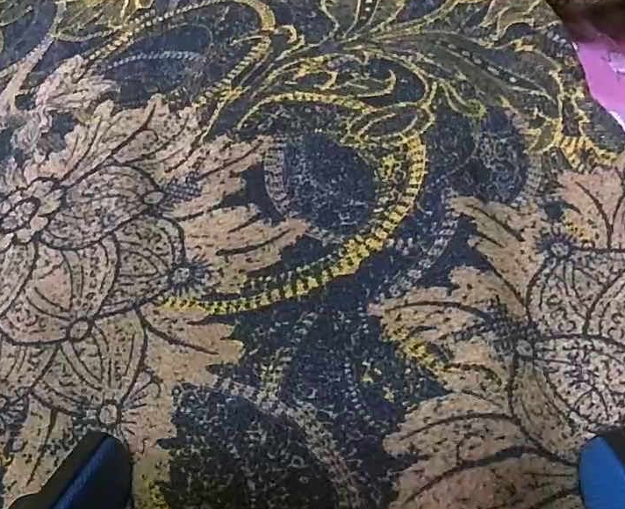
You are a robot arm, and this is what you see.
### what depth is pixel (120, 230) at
12.7 centimeters

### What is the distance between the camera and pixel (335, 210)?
12.2 centimeters

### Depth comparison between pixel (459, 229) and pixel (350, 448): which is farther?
Pixel (459, 229)

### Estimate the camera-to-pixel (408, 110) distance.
13.6 centimeters

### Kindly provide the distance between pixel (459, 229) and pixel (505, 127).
3.6 centimeters

